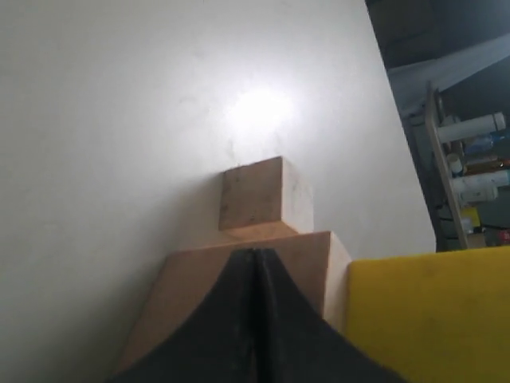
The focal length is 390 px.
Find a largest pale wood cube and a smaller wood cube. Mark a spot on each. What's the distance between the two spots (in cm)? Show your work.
Largest pale wood cube: at (315, 259), depth ≈ 13.1 cm
Smaller wood cube: at (266, 197), depth ≈ 20.6 cm
Gap in the image plane ≈ 2.1 cm
Depth gap = 20.6 - 13.1 = 7.5 cm
Straight-line distance = √(gap in the image plane² + depth gap²) = √(2.1² + 7.5²) = 7.8 cm
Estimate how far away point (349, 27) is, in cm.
58.3
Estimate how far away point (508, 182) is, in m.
1.534
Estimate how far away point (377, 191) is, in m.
0.520
